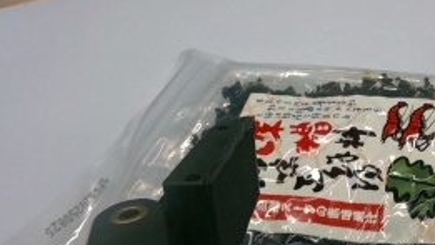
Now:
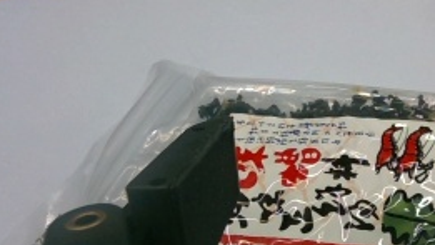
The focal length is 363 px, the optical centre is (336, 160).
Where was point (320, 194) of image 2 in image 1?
[331, 159]
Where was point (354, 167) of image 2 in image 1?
[361, 137]
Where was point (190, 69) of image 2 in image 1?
[214, 56]
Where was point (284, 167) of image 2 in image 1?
[298, 137]
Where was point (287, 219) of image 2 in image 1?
[301, 180]
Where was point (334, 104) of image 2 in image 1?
[345, 85]
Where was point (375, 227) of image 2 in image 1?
[380, 187]
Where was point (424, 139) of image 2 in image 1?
[427, 114]
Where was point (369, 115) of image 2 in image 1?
[377, 94]
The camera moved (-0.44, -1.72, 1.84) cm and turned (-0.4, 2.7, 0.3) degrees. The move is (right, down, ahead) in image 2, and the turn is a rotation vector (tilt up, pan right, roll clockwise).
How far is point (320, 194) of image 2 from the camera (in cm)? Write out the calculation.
In image 1: (331, 159)
Lens distortion: small
Without the rotation = (331, 159) rotated by (0.4, -2.7, -0.3) degrees = (314, 157)
Disparity in y = 157 - 194 = -37 px
Pixels from centre = 157 - 160 = -3 px
Depth = (focal length * move down - pixels from centre * move ahead) / disparity = (363 * (-1.72) - (-3) * 1.84) / (-37) = (-624.36 - (-5.52)) / (-37) = -618.84 / (-37) = 16.7 cm
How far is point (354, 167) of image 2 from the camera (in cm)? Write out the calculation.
In image 1: (361, 137)
Lens distortion: small
Without the rotation = (361, 137) rotated by (0.4, -2.7, -0.3) degrees = (344, 134)
Disparity in y = 134 - 167 = -33 px
Pixels from centre = 134 - 160 = -26 px
Depth = (focal length * move down - pixels from centre * move ahead) / disparity = (363 * (-1.72) - (-26) * 1.84) / (-33) = (-624.36 - (-47.84)) / (-33) = -576.52 / (-33) = 17.5 cm
